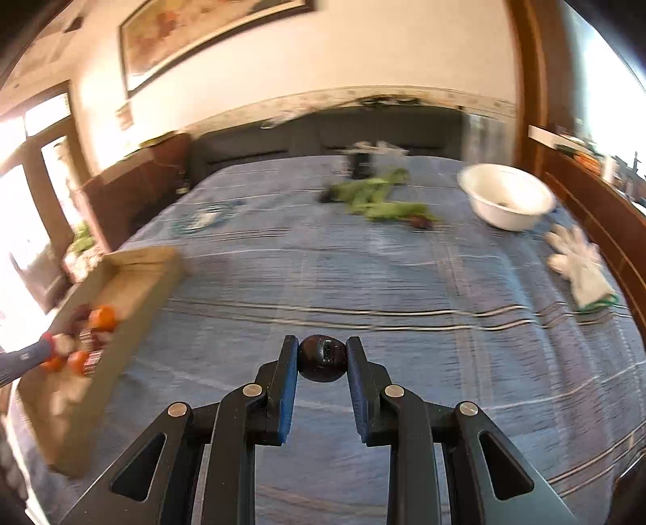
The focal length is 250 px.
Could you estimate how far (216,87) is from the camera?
4.158 ft

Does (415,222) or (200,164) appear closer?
(415,222)

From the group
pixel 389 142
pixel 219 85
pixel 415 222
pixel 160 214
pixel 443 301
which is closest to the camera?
pixel 443 301

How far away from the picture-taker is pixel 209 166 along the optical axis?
142.6 cm

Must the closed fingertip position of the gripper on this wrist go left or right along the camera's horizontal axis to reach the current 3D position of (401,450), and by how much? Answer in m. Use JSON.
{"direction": "right", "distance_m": 0.020}

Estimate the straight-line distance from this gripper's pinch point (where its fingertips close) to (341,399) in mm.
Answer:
55

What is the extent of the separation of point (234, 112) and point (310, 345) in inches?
72.30

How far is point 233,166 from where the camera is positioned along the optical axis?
2.134 ft

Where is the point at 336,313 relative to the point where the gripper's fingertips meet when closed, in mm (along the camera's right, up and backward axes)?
(15, 6, -86)

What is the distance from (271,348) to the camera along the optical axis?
19.6 cm

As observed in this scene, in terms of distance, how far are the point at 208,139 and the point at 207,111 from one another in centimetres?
31.1

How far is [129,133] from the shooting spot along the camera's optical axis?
1.63 m

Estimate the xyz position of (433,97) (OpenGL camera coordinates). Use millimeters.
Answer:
(649, 1020, -1011)

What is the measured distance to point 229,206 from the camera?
1.463 ft

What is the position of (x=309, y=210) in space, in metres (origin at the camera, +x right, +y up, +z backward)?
(-0.014, 0.106, -0.373)

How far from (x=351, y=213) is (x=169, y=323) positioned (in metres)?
0.28

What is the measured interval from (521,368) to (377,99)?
1.44 metres

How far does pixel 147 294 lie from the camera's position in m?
0.22

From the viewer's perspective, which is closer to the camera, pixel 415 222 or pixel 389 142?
pixel 415 222

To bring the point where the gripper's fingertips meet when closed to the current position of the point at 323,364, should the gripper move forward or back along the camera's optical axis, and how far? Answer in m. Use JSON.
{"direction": "back", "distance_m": 0.026}

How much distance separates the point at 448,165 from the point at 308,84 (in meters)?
1.21

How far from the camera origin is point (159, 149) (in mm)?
1289

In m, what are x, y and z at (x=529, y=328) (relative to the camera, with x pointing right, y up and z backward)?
(0.186, -0.044, -0.156)

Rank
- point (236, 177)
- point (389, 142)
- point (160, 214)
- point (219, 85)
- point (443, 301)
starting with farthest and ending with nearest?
point (219, 85) > point (389, 142) > point (236, 177) > point (160, 214) > point (443, 301)

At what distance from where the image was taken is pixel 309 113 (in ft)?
3.77

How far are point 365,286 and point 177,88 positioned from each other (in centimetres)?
219.1
